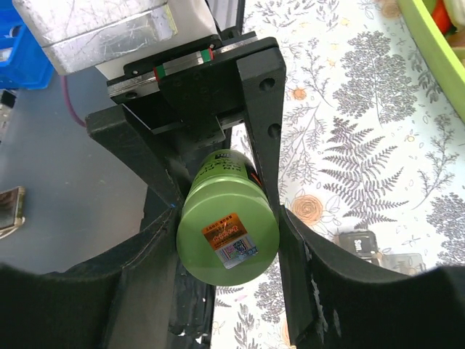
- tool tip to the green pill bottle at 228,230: 19mm
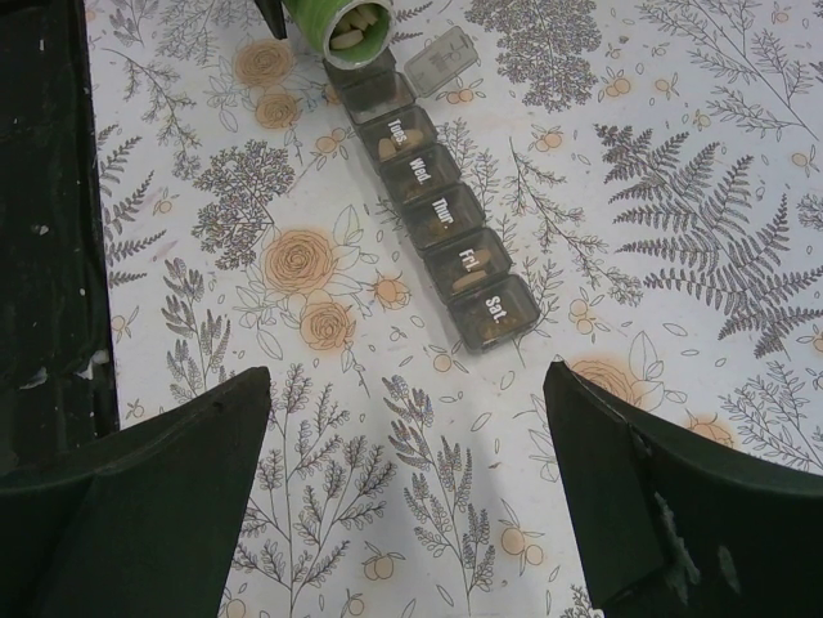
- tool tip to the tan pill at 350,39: 205mm
